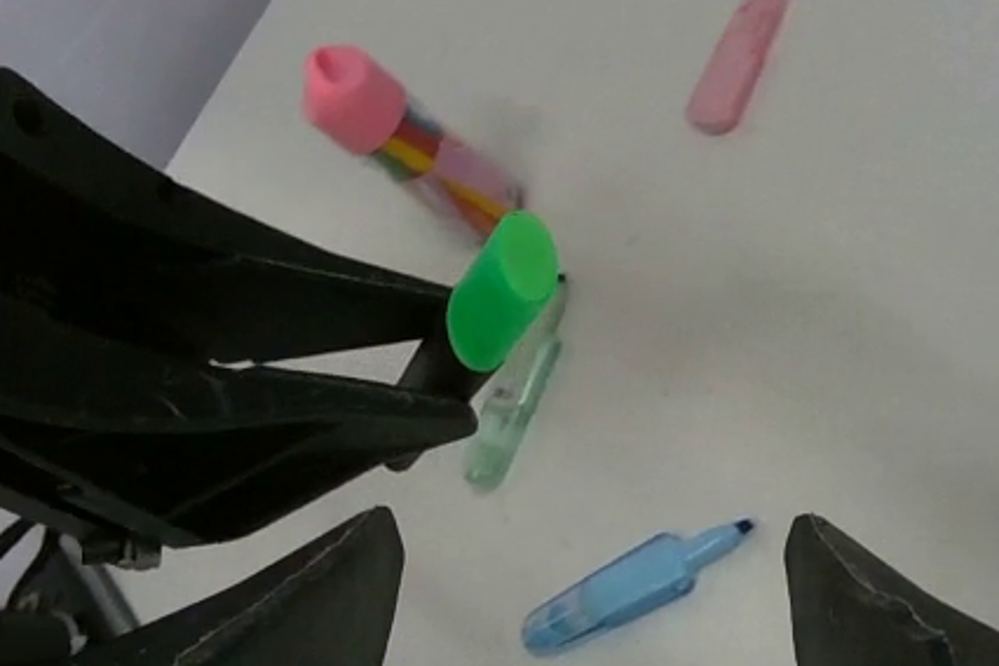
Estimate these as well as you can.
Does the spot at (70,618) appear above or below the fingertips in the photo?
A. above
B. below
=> B
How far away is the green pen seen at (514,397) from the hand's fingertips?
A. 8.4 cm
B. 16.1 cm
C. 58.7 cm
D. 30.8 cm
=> D
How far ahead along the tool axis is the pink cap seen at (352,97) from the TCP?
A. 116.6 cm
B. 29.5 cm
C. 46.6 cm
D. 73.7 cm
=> B
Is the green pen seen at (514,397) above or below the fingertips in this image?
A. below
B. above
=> B
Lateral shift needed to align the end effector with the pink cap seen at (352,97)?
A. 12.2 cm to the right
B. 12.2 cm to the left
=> B
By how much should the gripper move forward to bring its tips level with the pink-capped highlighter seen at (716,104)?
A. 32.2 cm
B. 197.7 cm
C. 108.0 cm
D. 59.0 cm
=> A
